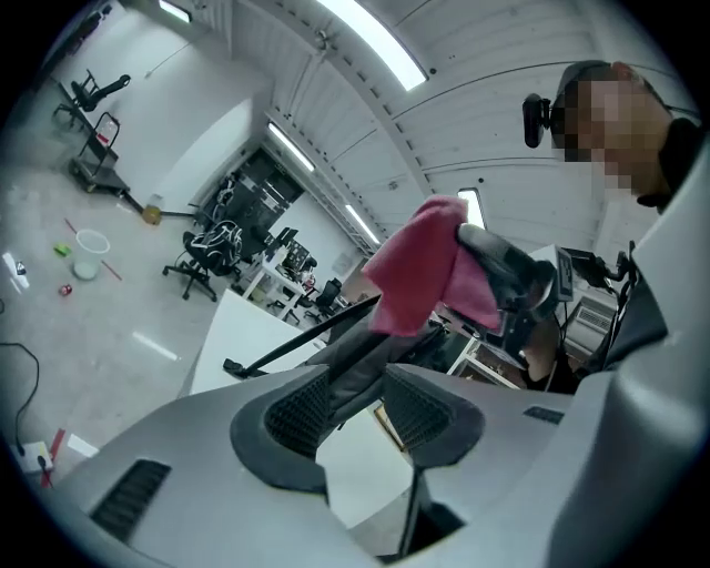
> Of the two, the spot at (276, 337) and the spot at (212, 336), which one is farther back? Reply in plain English.
The more distant is the spot at (276, 337).
> What's the camera depth reading for the spot at (331, 267) in meters? Reply in plain English.
The spot at (331, 267) sits about 4.93 metres away.
> Is the spot at (290, 163) further away from the camera than the spot at (342, 272)? (Y/N)
N
